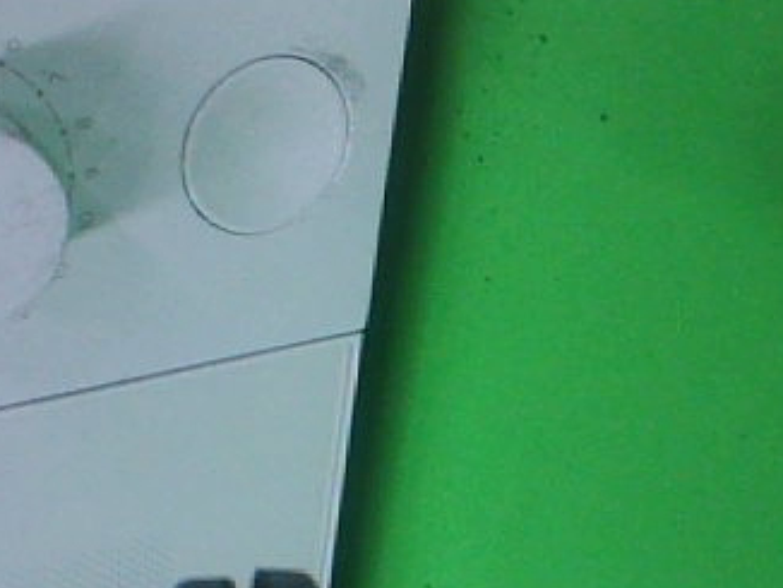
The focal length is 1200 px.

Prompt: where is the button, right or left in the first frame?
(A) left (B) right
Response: A

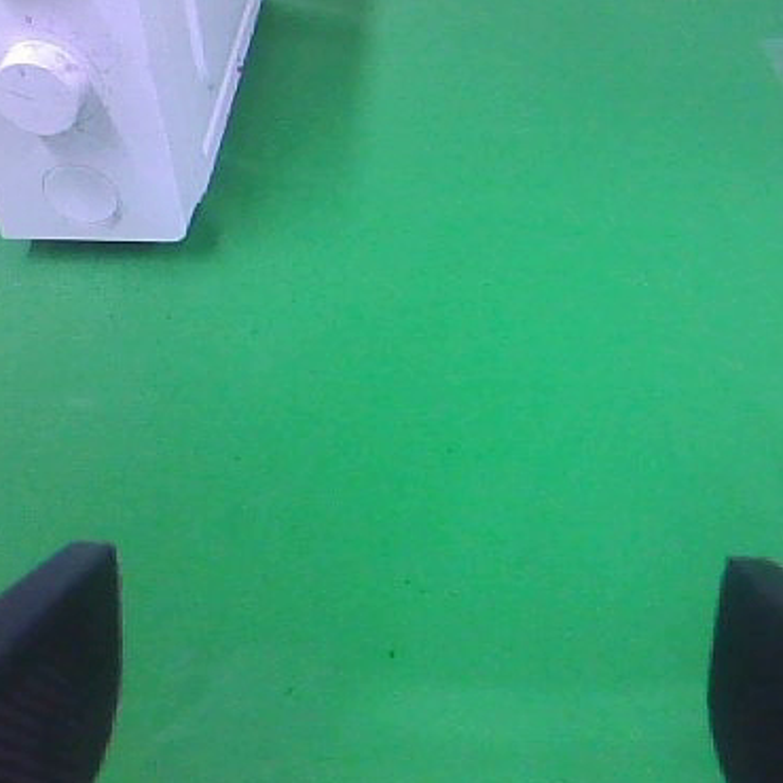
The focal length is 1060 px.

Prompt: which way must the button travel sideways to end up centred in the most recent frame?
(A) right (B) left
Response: A

